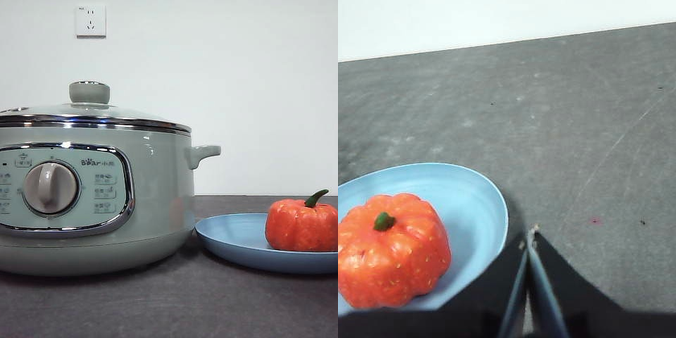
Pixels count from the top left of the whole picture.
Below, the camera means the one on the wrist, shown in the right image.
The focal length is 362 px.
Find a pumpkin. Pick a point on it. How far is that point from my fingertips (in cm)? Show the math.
Where the fingertips would meet: at (528, 240), depth ≈ 13.4 cm
Pumpkin: at (388, 251), depth ≈ 22.3 cm
Ahead = object depth - fingertip depth = 22.3 - 13.4 = 8.9 cm
Right of the fingertips ≈ -8.6 cm
Down from the fingertips ≈ 2.4 cm
Total distance = √(ahead² + right² + down²) = √(8.9² + (-8.6)² + 2.4²) = 12.6 cm
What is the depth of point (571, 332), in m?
0.07
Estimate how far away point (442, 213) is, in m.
0.33
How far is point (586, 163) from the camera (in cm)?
35.9
